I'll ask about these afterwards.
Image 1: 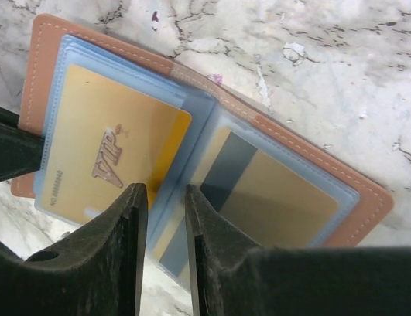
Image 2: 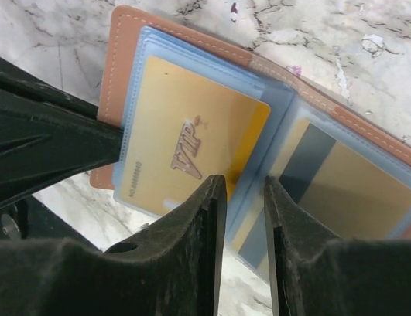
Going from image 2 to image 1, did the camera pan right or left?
Right.
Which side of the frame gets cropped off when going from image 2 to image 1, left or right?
Left.
